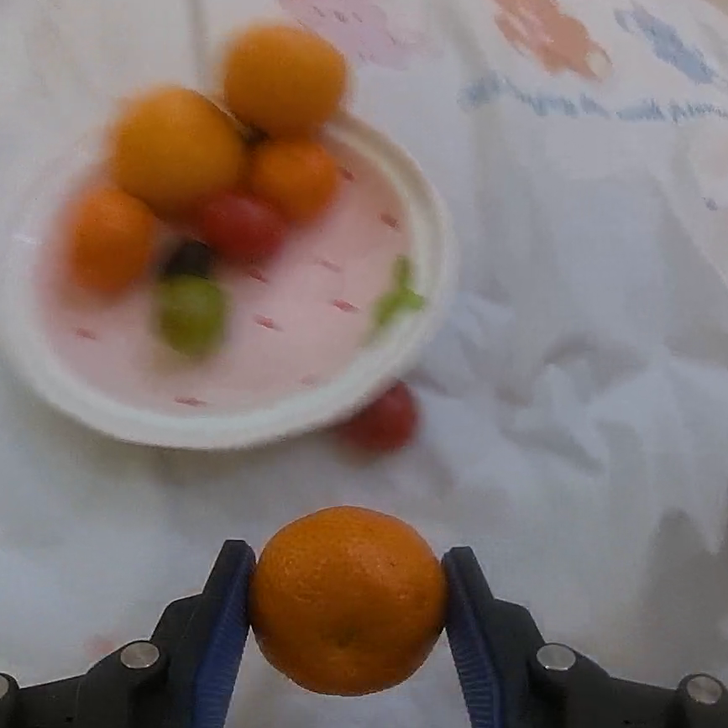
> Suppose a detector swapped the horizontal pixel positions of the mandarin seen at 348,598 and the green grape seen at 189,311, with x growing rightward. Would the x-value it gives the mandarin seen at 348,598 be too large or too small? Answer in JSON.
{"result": "too small"}
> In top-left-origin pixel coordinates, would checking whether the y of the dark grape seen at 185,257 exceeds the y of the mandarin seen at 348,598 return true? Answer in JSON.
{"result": "no"}
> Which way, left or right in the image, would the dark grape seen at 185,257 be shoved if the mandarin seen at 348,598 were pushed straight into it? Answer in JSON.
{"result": "left"}
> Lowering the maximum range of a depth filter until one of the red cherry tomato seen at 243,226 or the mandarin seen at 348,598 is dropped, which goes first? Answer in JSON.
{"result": "the red cherry tomato"}
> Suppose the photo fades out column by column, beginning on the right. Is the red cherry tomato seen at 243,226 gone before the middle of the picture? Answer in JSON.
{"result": "no"}
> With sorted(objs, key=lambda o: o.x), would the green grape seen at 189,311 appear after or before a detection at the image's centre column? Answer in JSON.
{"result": "before"}
